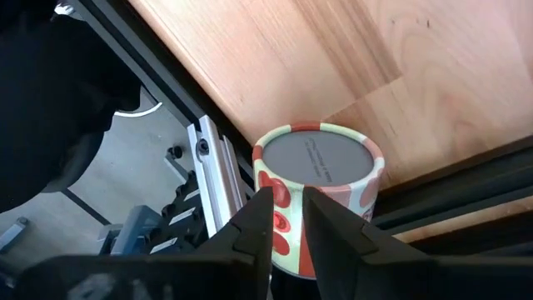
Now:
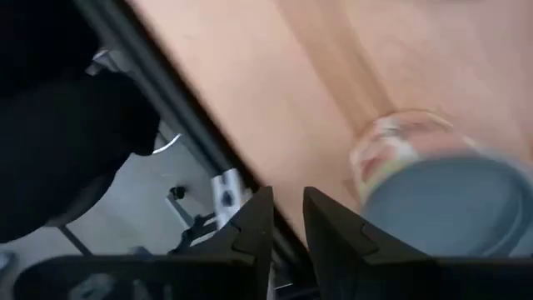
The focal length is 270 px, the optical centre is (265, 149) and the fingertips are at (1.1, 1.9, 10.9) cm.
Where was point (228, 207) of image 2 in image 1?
[205, 155]
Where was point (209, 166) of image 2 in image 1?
[185, 118]
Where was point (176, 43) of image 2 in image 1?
out of view
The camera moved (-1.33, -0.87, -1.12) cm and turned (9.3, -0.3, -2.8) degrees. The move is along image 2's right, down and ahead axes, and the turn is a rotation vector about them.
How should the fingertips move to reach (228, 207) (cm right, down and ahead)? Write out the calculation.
Same point in image 1: (205, 155)
Lens distortion: small
Corrected for the turn = (205, 155) rotated by (-9.3, 0.3, 2.8) degrees = (204, 196)
Parallax in x = 204 - 228 = -24 px
Pixels from centre = 204 - 265 = -61 px
Depth = (focal length · move right - pixels from centre · move ahead) / parallax = (270 · (-1.33) - (-61) · (-1.12)) / (-24) = (-359.1 - 68.32) / (-24) = -427.42 / (-24) = 17.8 cm
Right of the camera = (x - centre x) · depth / focal length = (228 - 265) · 17.8 / 270 = -2.4 cm
Down from the camera = (y - centre y) · depth / focal length = (207 - 149) · 17.8 / 270 = 3.8 cm
From the fingertips = (right, down, depth) - fingertips = (-2.4, 3.8, 17.8) - (1.1, 1.9, 10.9) = (-3.5, 1.9, 6.9) cm
Is that point where the fingertips would close? no
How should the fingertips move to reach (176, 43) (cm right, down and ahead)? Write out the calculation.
Same point in image 1: out of view, so can't triangulate
Estimated depth ≈ 15.9 cm
Right of the camera = (x - centre x) · depth / focal length = (176 - 265) · 15.9 / 270 = -5.2 cm
Down from the camera = (y - centre y) · depth / focal length = (43 - 149) · 15.9 / 270 = -6.2 cm
From the fingertips = (right, down, depth) - fingertips = (-5.2, -6.2, 15.9) - (1.1, 1.9, 10.9) = (-6.3, -8.1, 5.0) cm
Is that point where the fingertips would close? no
